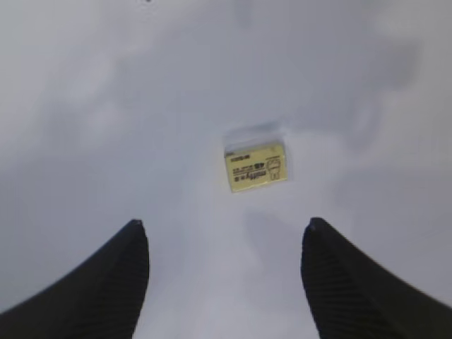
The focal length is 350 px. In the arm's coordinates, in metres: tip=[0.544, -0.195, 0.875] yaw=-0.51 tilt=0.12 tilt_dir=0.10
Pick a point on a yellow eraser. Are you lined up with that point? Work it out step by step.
Yellow eraser: pixel (256, 167)
Spot straight below the gripper: (207, 152)
Gap right in the picture ~ 0.025 m
Gap up in the picture ~ -0.006 m
Picture right, in the arm's axes = (cos(yaw), sin(yaw)) = (cos(-0.51), sin(-0.51)) = (0.873, -0.488)
Picture up, in the arm's axes = (-sin(yaw), cos(yaw)) = (0.488, 0.873)
Move = gap right * picture right + gap up * picture up = 0.025 * (0.873, -0.488) + (-0.006) * (0.488, 0.873) = (0.019, -0.017) m
New position = tip + move = (0.544, -0.195) + (0.019, -0.017) = (0.563, -0.212) m
Length of the move = sqrt(0.019**2 + (-0.017)**2) = 0.025 m
Lined up (within 0.02 m)? 0.025 >= 0.02, so no
